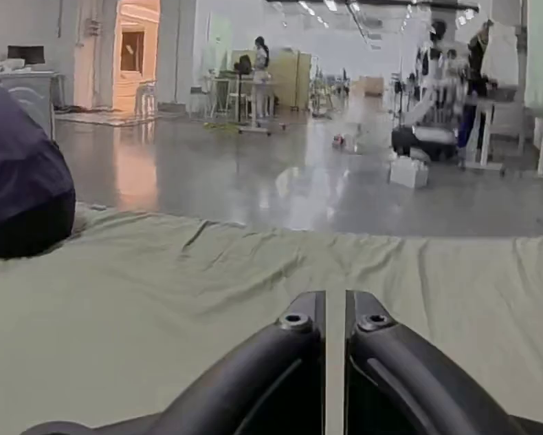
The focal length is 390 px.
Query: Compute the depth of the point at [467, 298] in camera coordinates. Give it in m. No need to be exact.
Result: 0.7 meters.
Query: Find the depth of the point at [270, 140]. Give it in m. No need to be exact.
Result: 5.0 meters.
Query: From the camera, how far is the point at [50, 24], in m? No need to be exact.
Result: 6.1 meters.
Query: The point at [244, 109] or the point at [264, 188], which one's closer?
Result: The point at [264, 188].
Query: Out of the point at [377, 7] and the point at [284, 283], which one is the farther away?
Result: The point at [377, 7].
